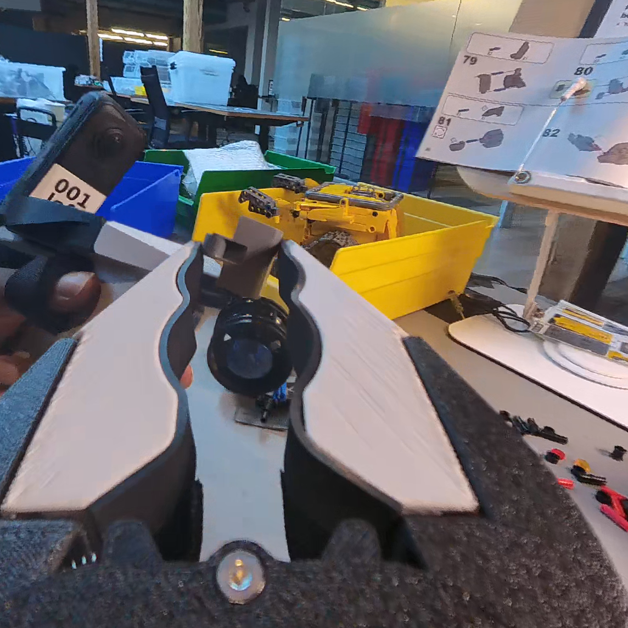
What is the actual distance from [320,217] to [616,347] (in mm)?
319

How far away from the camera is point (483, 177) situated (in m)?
0.442

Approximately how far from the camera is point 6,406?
2.79 inches

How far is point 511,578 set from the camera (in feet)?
0.202

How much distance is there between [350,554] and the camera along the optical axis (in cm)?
6.0

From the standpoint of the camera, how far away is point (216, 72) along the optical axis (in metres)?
3.915

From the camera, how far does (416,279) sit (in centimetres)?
48.4

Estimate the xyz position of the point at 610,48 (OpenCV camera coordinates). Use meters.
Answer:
(0.241, -0.224, 0.401)

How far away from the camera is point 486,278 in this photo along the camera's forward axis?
2.167ft

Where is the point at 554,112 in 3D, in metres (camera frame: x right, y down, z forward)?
(0.194, -0.170, 0.397)

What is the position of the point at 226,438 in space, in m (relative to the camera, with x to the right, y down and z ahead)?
(-0.061, 0.082, 0.294)

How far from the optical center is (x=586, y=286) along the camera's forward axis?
6.981 ft

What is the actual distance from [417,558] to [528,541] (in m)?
0.015

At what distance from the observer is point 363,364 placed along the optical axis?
3.55 inches
